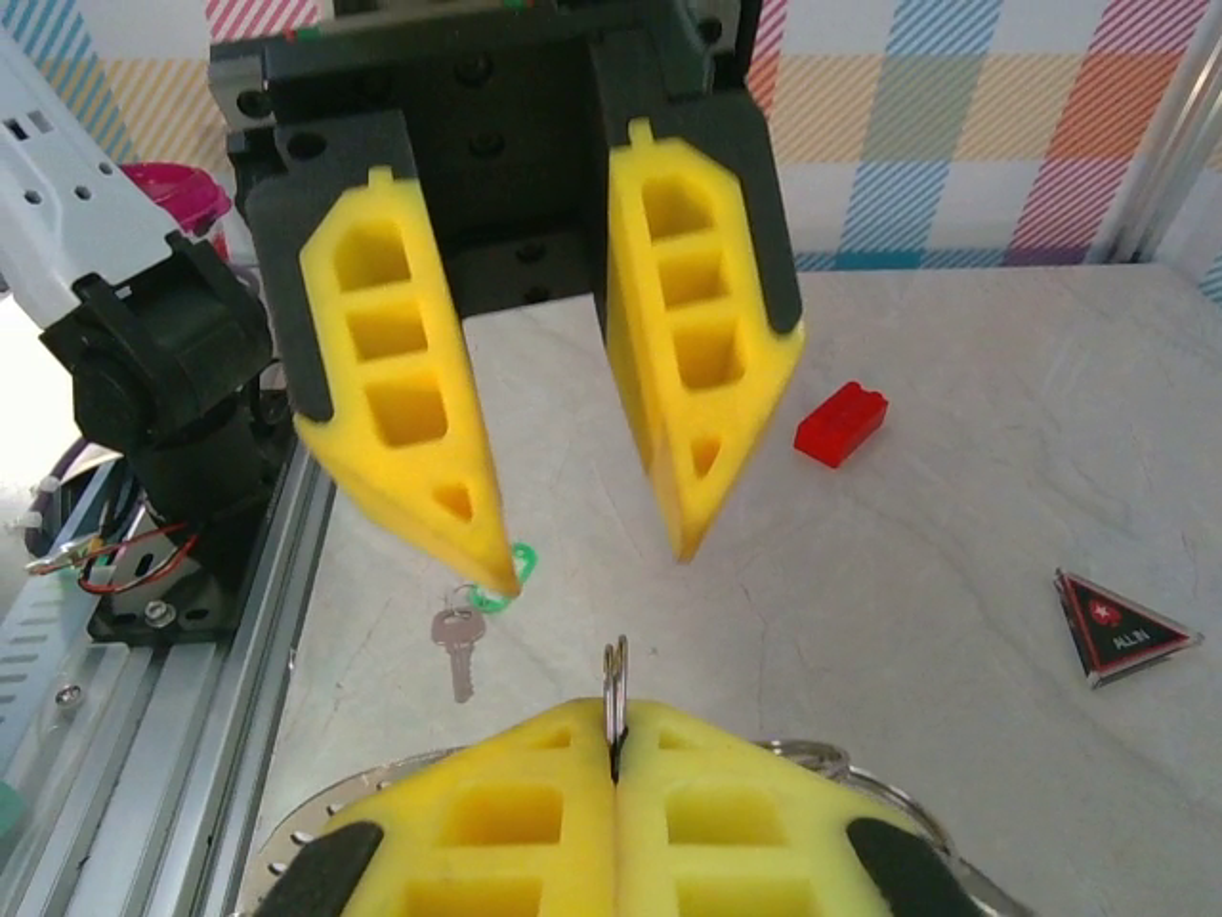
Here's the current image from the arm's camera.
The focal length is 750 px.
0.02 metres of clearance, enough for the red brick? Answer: no
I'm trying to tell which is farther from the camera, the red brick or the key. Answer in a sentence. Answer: Of the red brick and the key, the one sitting further away is the red brick.
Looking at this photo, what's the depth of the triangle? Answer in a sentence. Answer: The range from the camera to the triangle is 0.374 metres.
